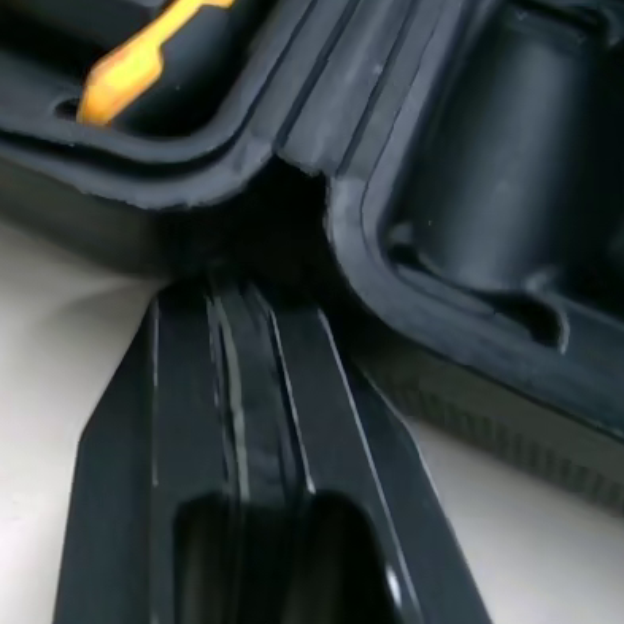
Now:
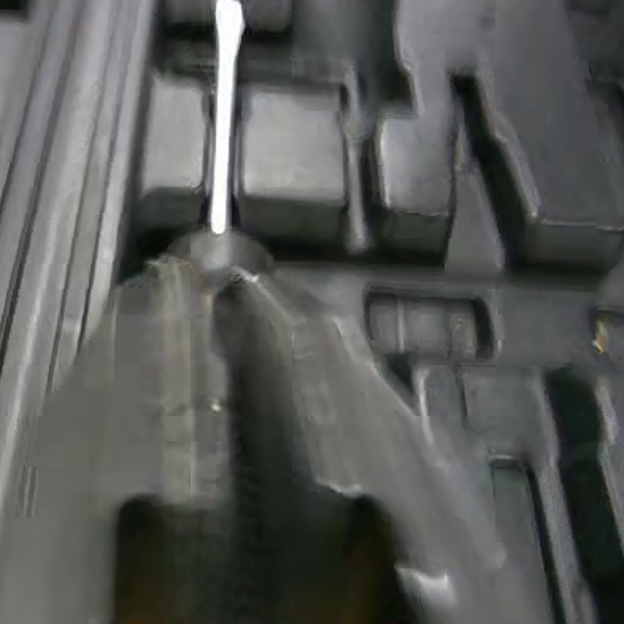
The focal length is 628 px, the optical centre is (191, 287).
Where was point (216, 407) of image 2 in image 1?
moved
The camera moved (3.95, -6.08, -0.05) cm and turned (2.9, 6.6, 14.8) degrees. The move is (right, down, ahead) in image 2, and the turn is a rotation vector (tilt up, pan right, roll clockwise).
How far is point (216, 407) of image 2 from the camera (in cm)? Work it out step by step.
Same point in image 1: it moved, so can't triangulate
Depth by eye ≈ 6.1 cm
